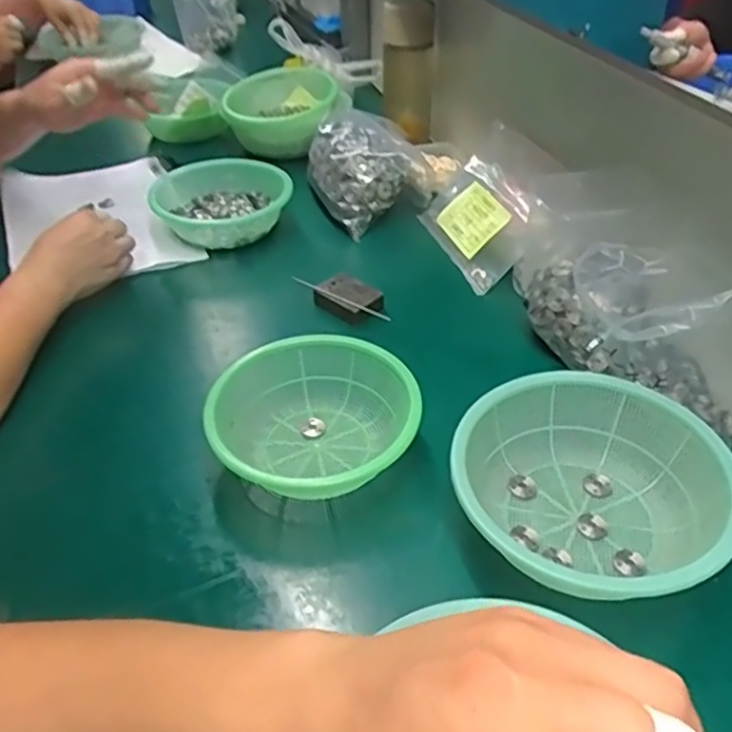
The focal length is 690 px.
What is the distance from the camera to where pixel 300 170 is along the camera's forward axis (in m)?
1.020

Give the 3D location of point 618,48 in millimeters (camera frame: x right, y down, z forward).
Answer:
(380, -478, 1033)

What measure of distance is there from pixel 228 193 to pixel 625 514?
0.611 meters

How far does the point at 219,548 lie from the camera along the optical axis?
501 mm

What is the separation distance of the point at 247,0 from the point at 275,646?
64.37 inches

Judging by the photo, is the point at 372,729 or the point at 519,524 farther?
the point at 519,524

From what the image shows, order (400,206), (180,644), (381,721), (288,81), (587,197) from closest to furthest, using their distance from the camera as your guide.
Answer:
(381,721), (180,644), (587,197), (400,206), (288,81)

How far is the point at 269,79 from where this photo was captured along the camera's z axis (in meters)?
1.062

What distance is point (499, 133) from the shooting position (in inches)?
32.11

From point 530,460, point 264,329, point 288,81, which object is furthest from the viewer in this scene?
point 288,81

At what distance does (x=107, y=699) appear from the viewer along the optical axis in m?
0.282

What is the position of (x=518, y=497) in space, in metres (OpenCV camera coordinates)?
(0.117, 0.101, 0.526)

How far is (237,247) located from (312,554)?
0.408m

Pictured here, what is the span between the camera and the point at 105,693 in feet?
0.936

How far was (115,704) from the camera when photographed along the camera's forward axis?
0.913ft

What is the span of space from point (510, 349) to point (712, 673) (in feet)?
1.081

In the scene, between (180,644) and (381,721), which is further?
(180,644)

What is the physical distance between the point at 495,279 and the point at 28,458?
50.3 cm

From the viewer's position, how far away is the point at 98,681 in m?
0.292

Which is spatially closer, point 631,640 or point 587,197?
point 631,640

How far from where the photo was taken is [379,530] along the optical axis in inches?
22.02

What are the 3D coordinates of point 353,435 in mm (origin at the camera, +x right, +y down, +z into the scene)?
(-11, 59, 579)

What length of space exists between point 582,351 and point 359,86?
0.745 meters
